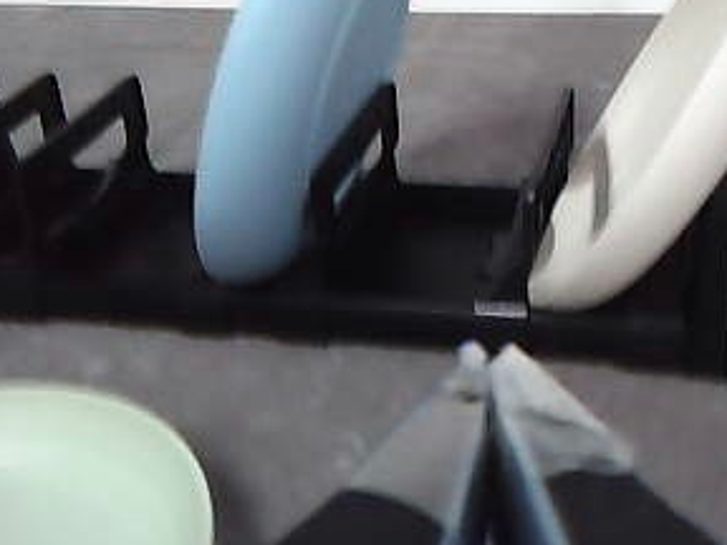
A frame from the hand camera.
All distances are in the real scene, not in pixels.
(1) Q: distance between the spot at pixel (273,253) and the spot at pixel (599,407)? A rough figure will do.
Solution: around 14 centimetres
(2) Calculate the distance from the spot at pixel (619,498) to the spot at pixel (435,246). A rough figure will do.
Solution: around 44 centimetres
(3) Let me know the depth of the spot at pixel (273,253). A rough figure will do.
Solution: around 47 centimetres
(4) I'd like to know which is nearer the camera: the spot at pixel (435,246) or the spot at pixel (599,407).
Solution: the spot at pixel (599,407)
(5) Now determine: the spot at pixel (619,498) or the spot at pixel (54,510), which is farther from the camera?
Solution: the spot at pixel (54,510)
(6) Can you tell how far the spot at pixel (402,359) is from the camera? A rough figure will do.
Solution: around 48 centimetres
